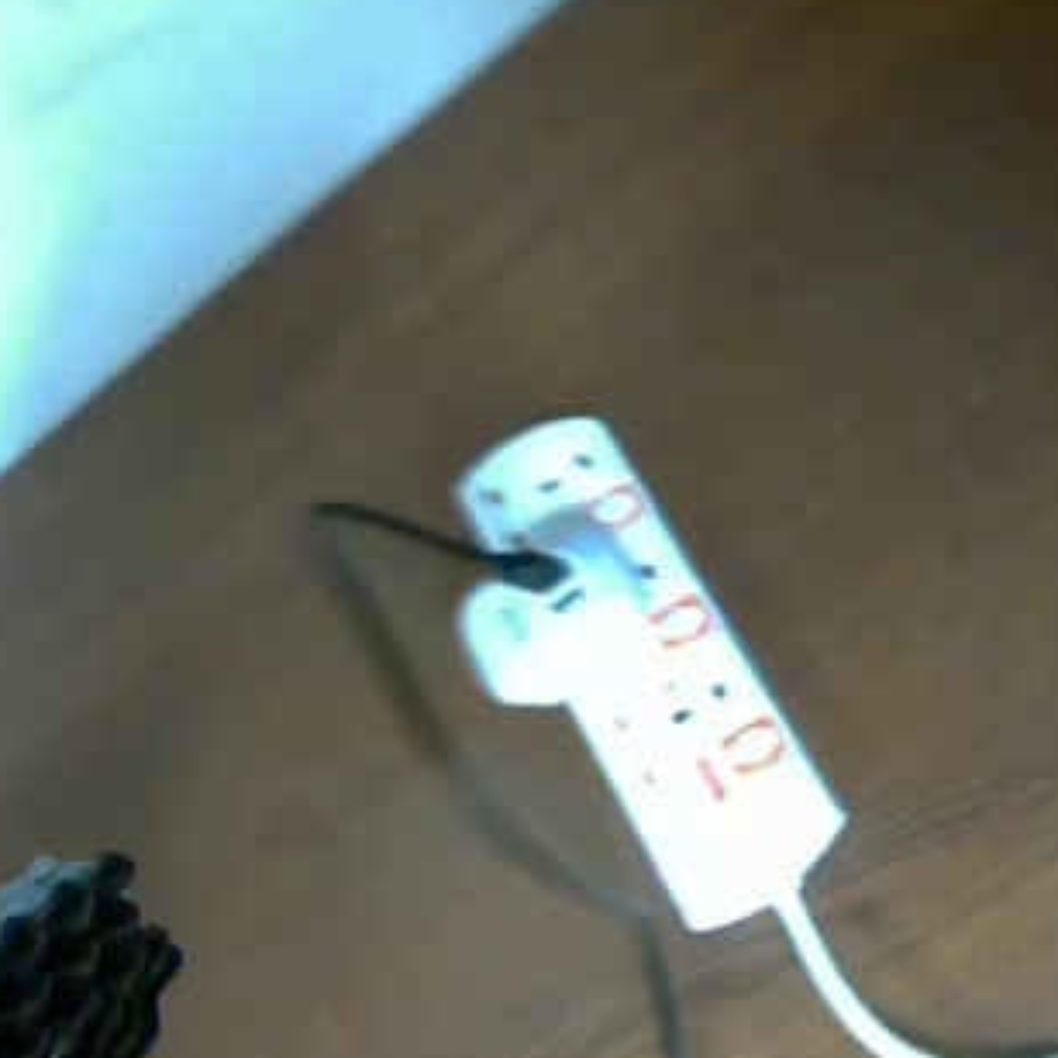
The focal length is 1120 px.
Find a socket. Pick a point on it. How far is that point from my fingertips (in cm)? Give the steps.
Where the fingertips would meet: at (683, 924), depth ≈ 9.5 cm
Socket: at (615, 649), depth ≈ 42.5 cm
Ahead = object depth − fingertip depth = 42.5 − 9.5 = 33.0 cm
Right of the fingertips ≈ -2.7 cm
Down from the fingertips ≈ 1.7 cm
Distance = √(ahead² + right² + down²) = √(33.0² + (-2.7)² + 1.7²) = 33.2 cm
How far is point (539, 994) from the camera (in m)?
0.438
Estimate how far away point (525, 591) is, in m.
0.415
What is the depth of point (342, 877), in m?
0.478
